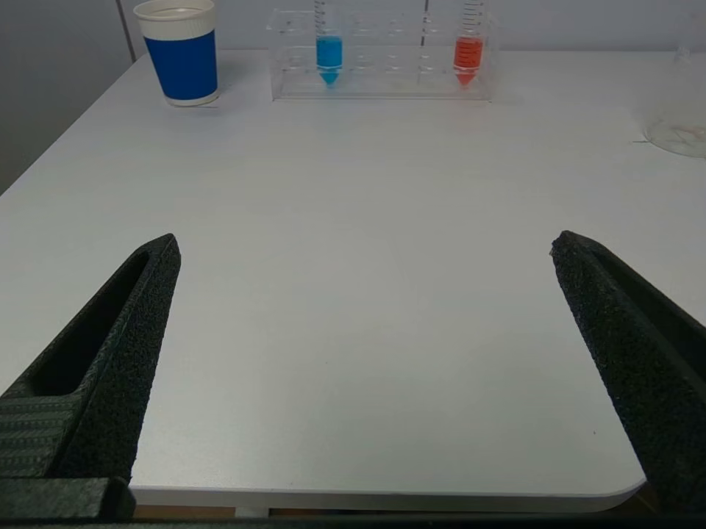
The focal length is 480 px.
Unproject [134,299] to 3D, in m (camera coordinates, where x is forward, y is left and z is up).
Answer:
(0.093, 0.044, -0.007)

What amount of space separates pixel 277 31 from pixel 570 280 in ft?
1.717

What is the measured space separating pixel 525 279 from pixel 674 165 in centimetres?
22.3

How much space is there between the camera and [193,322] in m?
0.277

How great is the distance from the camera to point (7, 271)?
30.7cm

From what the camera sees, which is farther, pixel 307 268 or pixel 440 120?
pixel 440 120

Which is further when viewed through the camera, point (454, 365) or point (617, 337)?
point (454, 365)

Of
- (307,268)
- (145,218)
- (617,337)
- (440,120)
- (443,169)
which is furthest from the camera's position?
(440,120)

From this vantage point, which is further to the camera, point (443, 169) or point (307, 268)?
point (443, 169)

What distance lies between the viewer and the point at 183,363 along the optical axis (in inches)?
10.04

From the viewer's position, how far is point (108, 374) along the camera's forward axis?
0.079 meters

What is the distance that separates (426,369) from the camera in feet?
0.835

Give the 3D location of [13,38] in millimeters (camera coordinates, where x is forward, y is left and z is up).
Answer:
(679, 507, 338)

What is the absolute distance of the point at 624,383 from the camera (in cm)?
9.4

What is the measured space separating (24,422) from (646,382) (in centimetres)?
10.3

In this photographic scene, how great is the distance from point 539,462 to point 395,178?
247mm

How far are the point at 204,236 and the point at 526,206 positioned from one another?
0.794 ft

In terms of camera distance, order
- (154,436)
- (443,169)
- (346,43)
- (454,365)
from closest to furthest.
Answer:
(154,436), (454,365), (443,169), (346,43)

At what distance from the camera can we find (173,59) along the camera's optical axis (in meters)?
0.466

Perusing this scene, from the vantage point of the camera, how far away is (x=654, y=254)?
327 millimetres

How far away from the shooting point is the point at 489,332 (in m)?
0.275

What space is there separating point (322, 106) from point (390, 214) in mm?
206

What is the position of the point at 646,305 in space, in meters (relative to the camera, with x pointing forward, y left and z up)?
(0.095, -0.057, -0.008)
